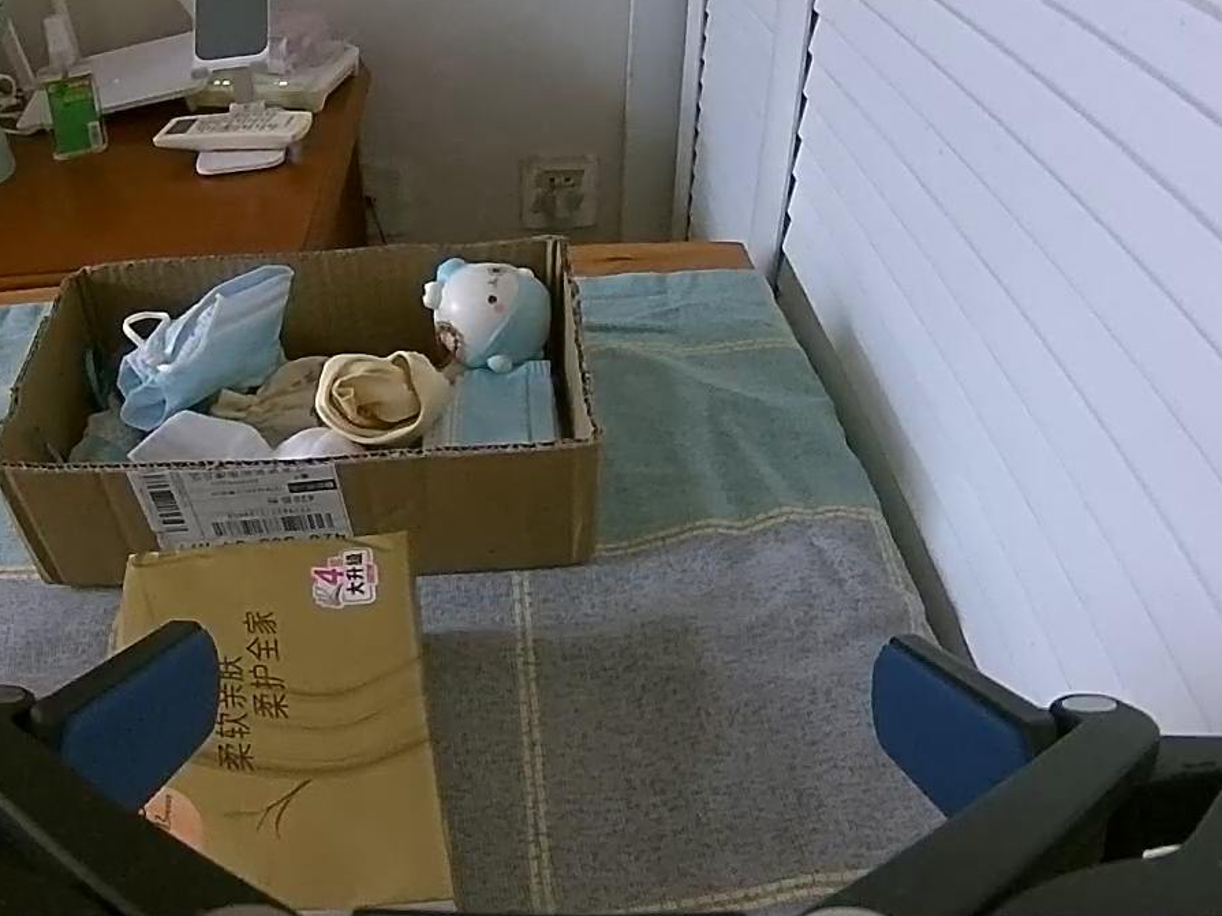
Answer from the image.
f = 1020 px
1. If the picture were flipped upside down, would the blue face mask at pixel (204, 340) be below the gold tissue pack at pixel (299, 710)?
[A] yes
[B] no
A
2. A laser rangefinder at the camera fires one pulse that strikes both the gold tissue pack at pixel (299, 710) and the pale blue plush toy at pixel (496, 314). Does the reflection off the gold tissue pack at pixel (299, 710) come back earlier?
[A] no
[B] yes
B
3. If you covered the half of the photo that doesn't show the blue face mask at pixel (204, 340), which half would stay visible, left or right?
[A] left
[B] right
A
4. Claim one: the gold tissue pack at pixel (299, 710) sits left of the pale blue plush toy at pixel (496, 314). Claim two: the gold tissue pack at pixel (299, 710) sits right of the pale blue plush toy at pixel (496, 314). Which claim is false, the second claim or the first claim?
[A] the second claim
[B] the first claim
A
